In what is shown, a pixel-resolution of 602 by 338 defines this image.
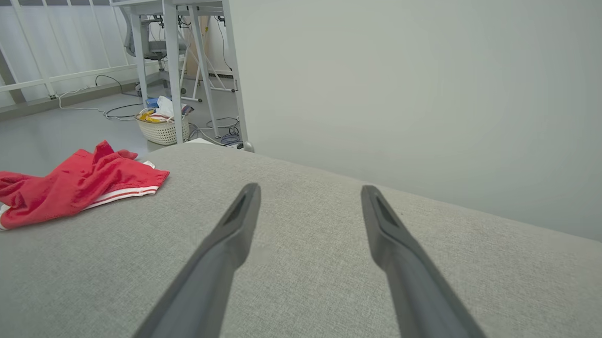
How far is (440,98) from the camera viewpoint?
20.36 inches

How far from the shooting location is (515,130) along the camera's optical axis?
47.1cm

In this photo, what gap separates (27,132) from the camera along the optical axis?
1750mm

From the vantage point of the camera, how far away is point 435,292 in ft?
0.208

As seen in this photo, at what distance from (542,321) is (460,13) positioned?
0.476m

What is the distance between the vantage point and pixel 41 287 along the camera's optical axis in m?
0.278

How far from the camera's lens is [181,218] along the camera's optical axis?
1.183ft

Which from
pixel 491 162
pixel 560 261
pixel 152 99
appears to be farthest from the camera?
pixel 152 99

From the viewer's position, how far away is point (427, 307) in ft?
0.201

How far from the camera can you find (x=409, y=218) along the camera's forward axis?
0.357m

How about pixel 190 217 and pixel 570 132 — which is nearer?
pixel 190 217

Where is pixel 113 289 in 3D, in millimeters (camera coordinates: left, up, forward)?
(205, -132, 271)

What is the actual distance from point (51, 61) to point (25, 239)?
2.852m

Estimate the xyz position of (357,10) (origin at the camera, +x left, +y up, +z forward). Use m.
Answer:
(-0.119, 0.336, 0.526)

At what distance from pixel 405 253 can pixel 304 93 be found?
0.656 metres

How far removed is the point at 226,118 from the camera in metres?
1.918

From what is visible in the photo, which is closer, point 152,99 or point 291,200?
point 291,200

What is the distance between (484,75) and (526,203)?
28.3 centimetres

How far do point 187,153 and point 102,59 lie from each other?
2853mm

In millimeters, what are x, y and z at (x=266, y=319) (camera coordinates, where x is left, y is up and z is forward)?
(32, -141, 235)

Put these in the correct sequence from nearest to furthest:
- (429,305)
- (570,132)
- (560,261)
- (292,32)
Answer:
(429,305) < (560,261) < (570,132) < (292,32)

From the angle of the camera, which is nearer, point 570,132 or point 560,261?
point 560,261

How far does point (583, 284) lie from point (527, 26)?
0.395 metres
